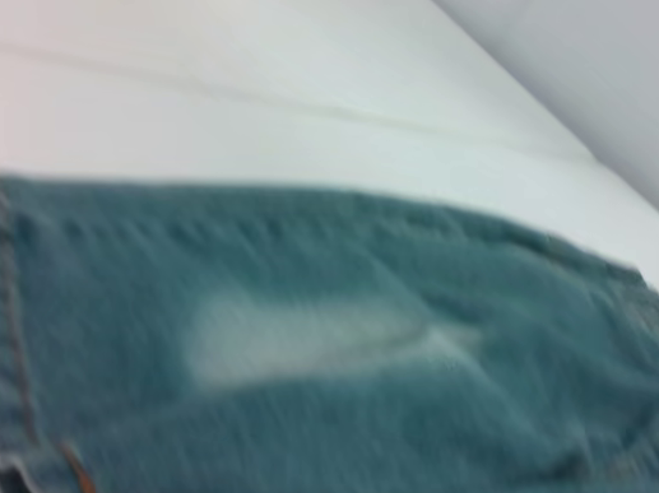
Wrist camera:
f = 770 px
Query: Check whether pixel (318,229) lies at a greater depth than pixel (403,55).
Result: No
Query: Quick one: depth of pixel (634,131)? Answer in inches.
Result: 40.6
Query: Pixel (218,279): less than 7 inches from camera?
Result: No
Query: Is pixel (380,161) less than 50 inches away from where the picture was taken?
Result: Yes
